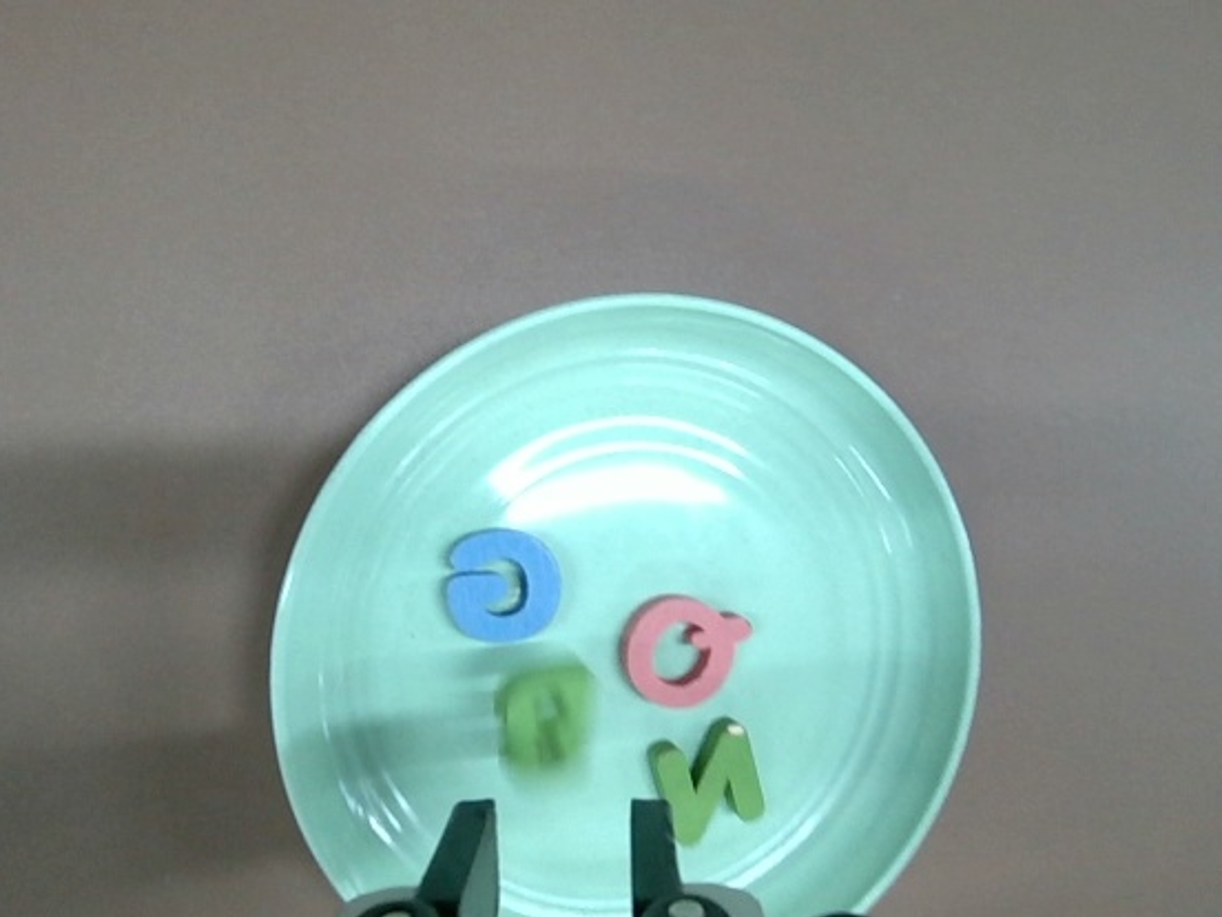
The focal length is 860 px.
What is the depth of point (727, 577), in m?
0.251
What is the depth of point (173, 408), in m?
0.216
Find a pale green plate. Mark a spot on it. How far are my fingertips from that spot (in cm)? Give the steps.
Where the fingertips would meet: at (562, 847), depth ~ 16.4 cm
Pale green plate: at (835, 477), depth ~ 25.1 cm
Ahead = object depth - fingertip depth = 25.1 - 16.4 = 8.7 cm
Right of the fingertips ~ 7.4 cm
Down from the fingertips ~ -7.7 cm
Straight-line distance = sqrt(ahead**2 + right**2 + down**2) = sqrt(8.7**2 + 7.4**2 + (-7.7)**2) = 13.8 cm
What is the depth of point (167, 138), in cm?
21.1
